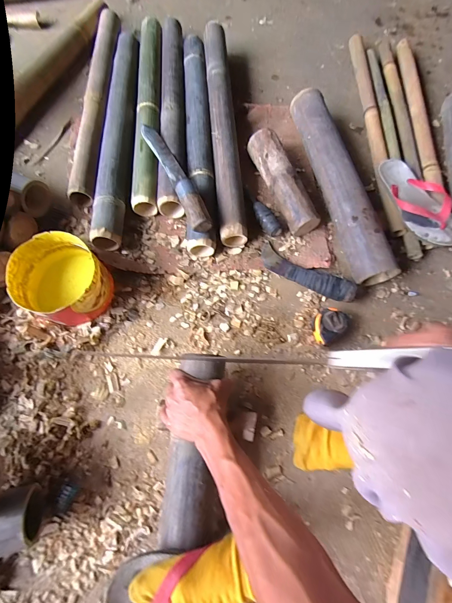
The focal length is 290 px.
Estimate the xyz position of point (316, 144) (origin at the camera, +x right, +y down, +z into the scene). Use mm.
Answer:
(199, -346, 628)

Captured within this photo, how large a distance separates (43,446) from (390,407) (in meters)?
0.525

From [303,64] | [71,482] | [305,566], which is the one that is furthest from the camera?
[303,64]

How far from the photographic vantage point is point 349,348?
1.803 feet

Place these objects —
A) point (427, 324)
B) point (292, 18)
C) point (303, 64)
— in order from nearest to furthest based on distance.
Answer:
1. point (427, 324)
2. point (303, 64)
3. point (292, 18)

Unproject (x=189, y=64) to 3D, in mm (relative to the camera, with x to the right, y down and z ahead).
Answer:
(-92, -607, 732)

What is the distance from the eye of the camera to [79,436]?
48.0 centimetres

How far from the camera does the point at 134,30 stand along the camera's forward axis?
882mm

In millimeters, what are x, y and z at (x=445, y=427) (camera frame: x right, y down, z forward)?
(98, 56, 127)

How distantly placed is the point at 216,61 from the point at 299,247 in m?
0.517

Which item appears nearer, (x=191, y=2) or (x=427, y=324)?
(x=427, y=324)

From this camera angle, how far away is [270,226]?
58.9 centimetres

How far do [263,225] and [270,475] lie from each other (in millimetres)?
469

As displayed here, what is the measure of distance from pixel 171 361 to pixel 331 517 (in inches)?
14.46

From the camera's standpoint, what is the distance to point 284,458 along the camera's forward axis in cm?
48.7

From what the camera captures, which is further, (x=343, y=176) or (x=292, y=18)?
(x=292, y=18)

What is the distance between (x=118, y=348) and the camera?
543 mm

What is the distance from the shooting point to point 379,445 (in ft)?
0.496

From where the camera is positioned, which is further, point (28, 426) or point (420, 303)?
point (420, 303)

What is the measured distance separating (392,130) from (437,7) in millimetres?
529

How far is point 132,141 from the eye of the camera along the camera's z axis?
0.672 meters

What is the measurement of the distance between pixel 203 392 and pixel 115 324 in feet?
0.819

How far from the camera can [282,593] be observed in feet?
0.684
